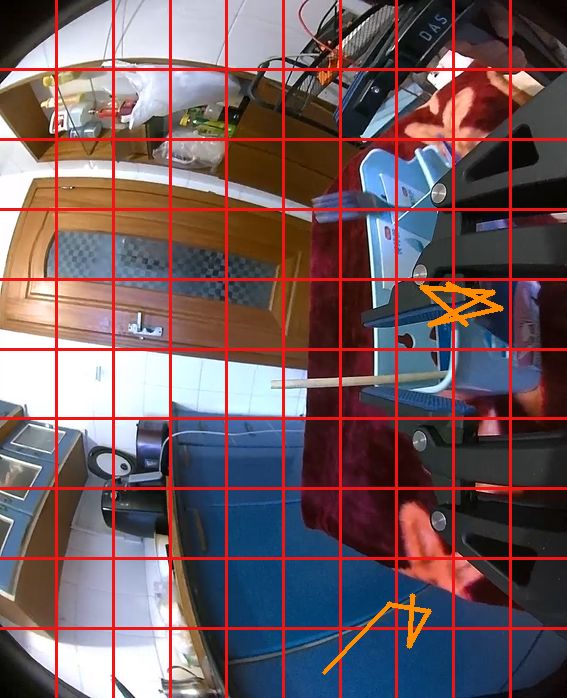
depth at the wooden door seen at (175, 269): 118.4 centimeters
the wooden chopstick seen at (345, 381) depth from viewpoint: 14.1 centimeters
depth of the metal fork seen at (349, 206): 16.9 centimeters
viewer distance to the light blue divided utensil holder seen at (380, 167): 18.0 centimeters
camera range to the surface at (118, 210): 98.5 centimeters
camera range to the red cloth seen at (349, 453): 30.7 centimeters
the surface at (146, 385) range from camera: 122.0 centimeters
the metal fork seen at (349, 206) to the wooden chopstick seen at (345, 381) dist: 12.3 centimeters
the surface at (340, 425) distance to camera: 33.4 centimeters
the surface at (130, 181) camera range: 97.1 centimeters
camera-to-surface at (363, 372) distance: 31.1 centimeters
